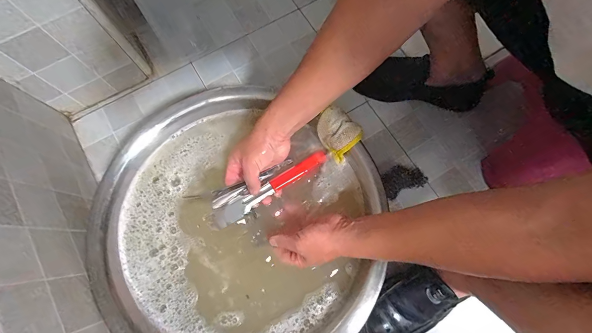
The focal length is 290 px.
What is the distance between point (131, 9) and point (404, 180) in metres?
0.705

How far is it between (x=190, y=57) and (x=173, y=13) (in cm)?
12.6

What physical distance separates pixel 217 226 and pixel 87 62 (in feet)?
1.349

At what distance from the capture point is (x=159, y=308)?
459 mm

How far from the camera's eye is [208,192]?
1.646 feet

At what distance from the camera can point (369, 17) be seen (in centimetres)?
33.7

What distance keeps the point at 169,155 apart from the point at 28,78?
11.31 inches

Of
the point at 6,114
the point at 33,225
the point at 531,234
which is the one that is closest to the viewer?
the point at 531,234

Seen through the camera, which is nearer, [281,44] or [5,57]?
[5,57]

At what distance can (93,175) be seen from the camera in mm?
604

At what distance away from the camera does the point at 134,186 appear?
50.0 centimetres

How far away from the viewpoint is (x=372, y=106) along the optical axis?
0.668m

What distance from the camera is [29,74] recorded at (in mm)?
519

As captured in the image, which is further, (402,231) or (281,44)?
(281,44)

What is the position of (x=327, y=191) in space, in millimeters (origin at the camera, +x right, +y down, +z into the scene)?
(54, 43, 507)

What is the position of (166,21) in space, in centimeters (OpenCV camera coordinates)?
(-31.5, -35.1, 71.5)

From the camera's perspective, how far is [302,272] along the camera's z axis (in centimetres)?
47.5

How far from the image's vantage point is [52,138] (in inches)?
21.54

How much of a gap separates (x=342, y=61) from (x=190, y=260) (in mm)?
380

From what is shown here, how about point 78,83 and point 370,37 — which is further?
point 78,83

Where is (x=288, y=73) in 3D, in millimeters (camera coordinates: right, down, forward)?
(-17, -222, 707)

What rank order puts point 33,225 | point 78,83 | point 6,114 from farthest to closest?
point 78,83 > point 6,114 > point 33,225

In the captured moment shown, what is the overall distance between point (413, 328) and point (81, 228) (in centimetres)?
58.0
